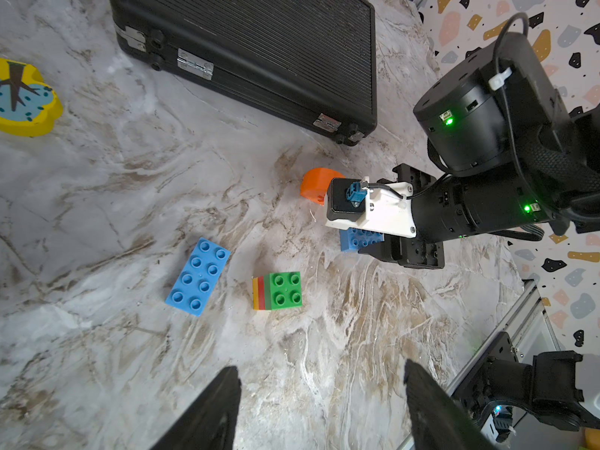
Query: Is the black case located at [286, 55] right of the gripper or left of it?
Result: Left
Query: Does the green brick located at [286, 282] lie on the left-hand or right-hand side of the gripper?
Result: Left
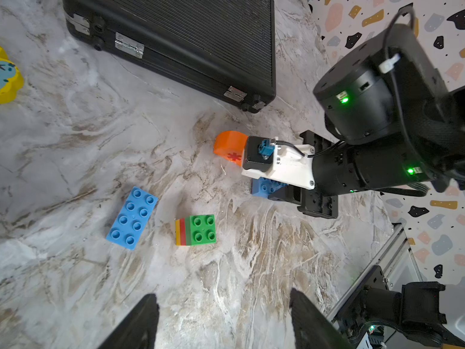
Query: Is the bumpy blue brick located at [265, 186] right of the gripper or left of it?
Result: Right
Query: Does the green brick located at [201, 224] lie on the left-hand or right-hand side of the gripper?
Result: Left
